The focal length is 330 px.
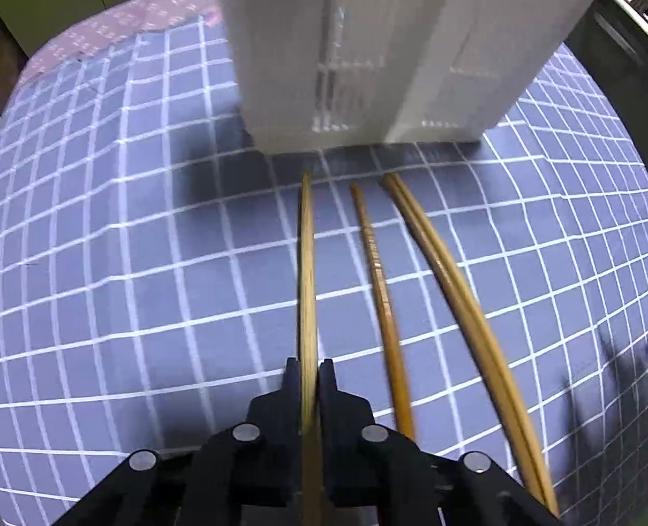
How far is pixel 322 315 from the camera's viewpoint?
0.139m

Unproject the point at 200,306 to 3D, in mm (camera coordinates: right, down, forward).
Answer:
(-54, 19, 136)

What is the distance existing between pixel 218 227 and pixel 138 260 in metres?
0.043

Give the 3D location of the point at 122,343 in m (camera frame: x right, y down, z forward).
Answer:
(-0.092, 0.036, 0.128)

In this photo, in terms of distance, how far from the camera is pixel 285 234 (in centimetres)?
14.8

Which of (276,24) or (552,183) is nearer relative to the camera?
(276,24)

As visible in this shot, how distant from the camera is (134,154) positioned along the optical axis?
0.512 feet

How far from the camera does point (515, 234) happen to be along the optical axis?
0.159 m

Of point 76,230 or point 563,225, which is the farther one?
point 563,225

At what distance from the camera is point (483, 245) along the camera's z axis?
6.10 inches

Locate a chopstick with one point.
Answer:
(307, 271)

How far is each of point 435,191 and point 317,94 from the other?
78 mm

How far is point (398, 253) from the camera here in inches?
5.89

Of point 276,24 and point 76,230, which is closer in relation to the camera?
point 276,24

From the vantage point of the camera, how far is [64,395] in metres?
0.117

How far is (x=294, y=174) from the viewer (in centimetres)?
15.8

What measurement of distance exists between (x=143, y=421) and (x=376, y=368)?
0.352ft

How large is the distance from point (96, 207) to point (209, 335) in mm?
98
